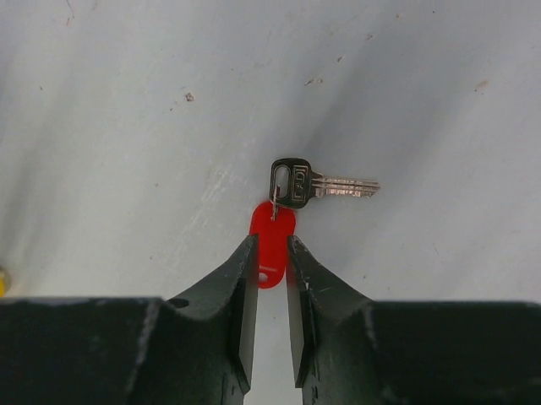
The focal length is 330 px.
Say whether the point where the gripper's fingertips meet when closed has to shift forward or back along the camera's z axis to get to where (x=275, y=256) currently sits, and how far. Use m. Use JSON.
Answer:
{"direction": "forward", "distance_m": 0.020}

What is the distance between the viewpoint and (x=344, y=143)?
0.157 m

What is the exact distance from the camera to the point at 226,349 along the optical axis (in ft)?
0.200

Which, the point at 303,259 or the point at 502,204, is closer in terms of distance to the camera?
the point at 303,259

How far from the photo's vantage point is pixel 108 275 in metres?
0.183

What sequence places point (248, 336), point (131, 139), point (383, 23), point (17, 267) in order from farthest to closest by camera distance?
1. point (17, 267)
2. point (131, 139)
3. point (383, 23)
4. point (248, 336)

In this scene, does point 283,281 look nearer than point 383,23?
No

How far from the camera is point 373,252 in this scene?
169mm

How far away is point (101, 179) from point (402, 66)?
15.7cm

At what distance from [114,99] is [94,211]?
6.0 cm

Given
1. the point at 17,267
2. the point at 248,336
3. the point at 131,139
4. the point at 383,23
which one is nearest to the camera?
the point at 248,336

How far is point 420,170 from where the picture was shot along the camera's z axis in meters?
0.158

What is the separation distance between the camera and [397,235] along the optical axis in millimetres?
166

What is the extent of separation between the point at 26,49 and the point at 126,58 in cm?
4.9

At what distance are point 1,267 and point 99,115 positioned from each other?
0.359 ft

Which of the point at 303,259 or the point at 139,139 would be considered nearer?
the point at 303,259

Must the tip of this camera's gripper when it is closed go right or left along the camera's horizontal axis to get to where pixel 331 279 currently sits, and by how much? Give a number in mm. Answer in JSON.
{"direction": "right", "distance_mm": 17}

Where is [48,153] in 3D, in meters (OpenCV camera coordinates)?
(-0.117, -0.026, 0.169)

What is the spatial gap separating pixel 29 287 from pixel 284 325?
0.149 metres

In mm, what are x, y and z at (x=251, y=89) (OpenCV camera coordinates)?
(-11, -54, 155)

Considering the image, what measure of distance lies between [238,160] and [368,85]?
0.070 m

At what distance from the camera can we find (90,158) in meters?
0.168

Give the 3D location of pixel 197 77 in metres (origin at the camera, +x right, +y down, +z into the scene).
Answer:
(-0.036, -0.060, 0.155)

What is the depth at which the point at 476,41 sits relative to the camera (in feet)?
0.469

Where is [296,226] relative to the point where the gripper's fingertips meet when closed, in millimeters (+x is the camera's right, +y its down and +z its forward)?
(12, -6, 19)

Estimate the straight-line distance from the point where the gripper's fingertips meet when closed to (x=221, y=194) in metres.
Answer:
0.038

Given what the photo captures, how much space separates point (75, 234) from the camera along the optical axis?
17.9 centimetres
